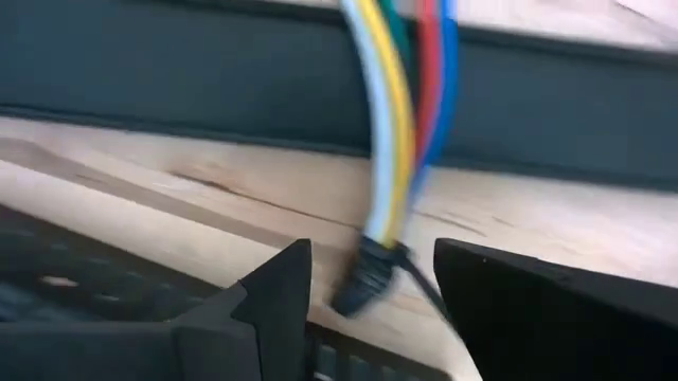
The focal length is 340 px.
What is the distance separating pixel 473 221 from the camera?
146 millimetres

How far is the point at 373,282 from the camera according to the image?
13.8 cm

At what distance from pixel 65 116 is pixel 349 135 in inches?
4.38

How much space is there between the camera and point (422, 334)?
160mm

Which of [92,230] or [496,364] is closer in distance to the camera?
[496,364]

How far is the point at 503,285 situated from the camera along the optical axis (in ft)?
0.247

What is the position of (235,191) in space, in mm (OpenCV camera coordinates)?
(-43, -1, 142)

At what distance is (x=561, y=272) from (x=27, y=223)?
0.186 meters

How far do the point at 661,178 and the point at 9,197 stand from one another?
0.891 ft

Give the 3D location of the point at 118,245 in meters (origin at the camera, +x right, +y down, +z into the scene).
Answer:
(-0.096, 0.023, 0.148)

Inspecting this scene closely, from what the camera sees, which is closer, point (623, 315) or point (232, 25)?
point (623, 315)

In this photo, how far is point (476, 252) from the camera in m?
0.085

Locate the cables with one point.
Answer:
[397, 118]

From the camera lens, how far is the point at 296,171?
0.459 feet

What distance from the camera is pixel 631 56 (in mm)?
129

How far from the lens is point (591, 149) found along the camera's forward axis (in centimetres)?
13.8

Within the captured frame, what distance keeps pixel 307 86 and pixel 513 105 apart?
8.0cm

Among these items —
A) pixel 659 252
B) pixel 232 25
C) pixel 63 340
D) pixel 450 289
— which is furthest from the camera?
pixel 659 252
